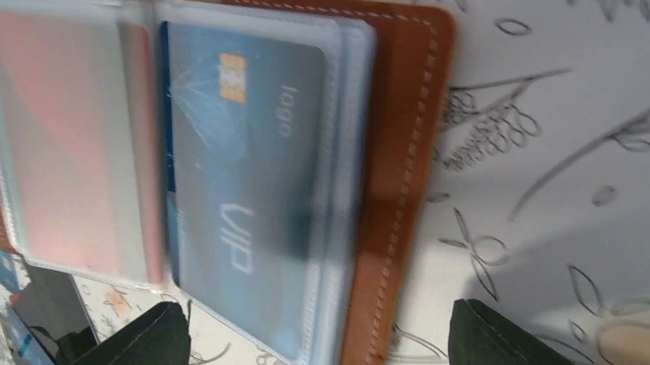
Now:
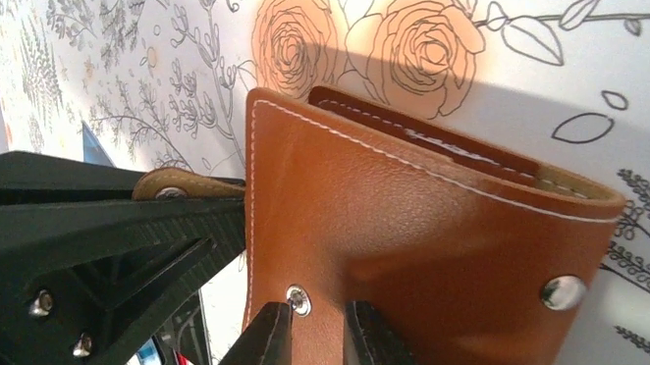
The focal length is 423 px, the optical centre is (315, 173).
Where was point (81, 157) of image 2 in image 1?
out of view
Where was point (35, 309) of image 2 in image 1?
out of view
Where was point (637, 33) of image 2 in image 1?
out of view
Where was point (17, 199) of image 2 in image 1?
out of view
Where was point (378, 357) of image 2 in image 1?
on the gripper
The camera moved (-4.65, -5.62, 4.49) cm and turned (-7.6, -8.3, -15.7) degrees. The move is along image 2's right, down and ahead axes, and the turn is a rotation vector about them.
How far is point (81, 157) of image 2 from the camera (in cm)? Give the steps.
Same point in image 1: out of view, so can't triangulate
Depth by eye ≈ 30.5 cm
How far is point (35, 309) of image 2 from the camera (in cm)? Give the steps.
Same point in image 1: out of view, so can't triangulate
Depth by eye ≈ 11.1 cm
